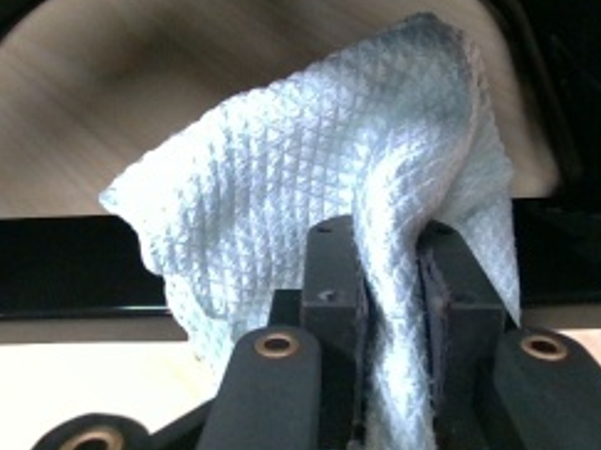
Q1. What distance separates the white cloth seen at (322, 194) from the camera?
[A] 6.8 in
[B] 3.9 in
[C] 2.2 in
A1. B

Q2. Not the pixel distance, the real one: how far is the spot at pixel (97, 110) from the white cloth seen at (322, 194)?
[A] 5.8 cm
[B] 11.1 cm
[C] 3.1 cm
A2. B

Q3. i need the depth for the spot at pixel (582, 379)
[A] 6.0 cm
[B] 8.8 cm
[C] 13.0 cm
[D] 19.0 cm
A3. A

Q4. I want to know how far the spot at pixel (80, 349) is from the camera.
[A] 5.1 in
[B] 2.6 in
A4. A

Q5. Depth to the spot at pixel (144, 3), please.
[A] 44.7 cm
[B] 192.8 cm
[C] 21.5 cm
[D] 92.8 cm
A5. C

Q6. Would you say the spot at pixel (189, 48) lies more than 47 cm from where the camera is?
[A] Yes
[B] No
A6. B

